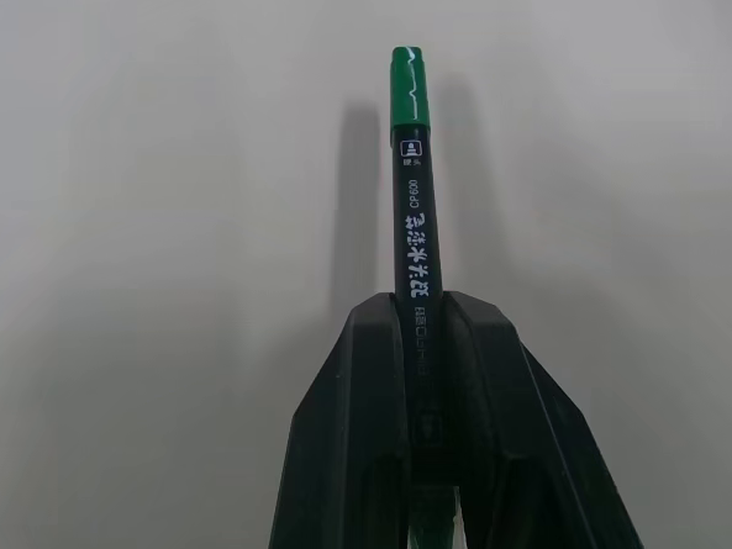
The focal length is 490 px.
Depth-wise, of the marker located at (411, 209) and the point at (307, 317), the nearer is the marker located at (411, 209).
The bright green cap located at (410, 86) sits 11 centimeters from the camera.
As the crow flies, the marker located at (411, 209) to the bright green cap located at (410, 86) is 3 centimeters.
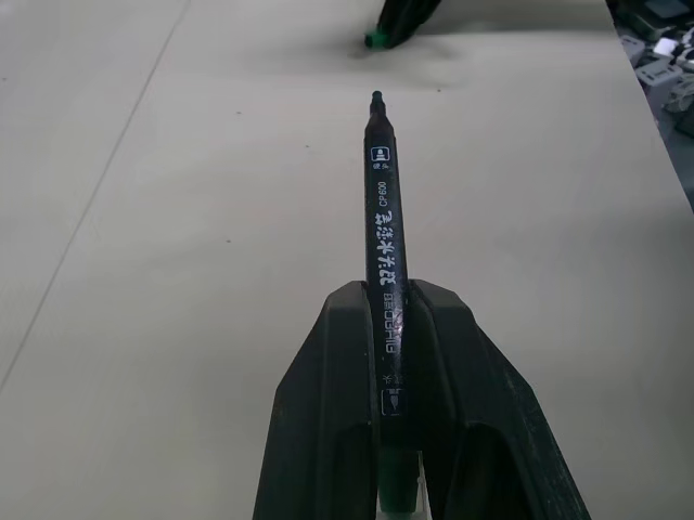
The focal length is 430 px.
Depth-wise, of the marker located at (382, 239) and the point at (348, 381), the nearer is the point at (348, 381).
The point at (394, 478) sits 8 centimeters from the camera.
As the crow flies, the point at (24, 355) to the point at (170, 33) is 30 centimeters.
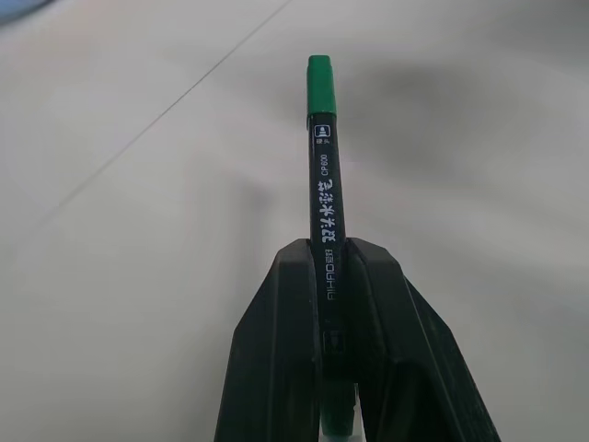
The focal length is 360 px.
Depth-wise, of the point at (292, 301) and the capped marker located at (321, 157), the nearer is the point at (292, 301).
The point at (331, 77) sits 13 centimeters from the camera.
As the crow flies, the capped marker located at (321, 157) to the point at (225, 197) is 10 centimeters.
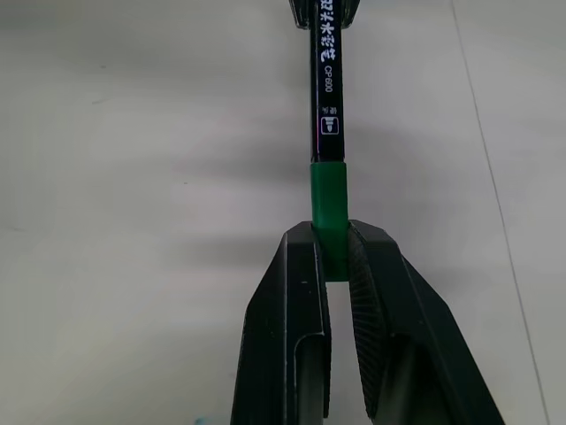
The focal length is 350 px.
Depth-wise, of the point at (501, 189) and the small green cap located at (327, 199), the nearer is the small green cap located at (327, 199).
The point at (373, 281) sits 7 centimeters from the camera.
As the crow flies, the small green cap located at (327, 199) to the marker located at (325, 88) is 3 centimeters.
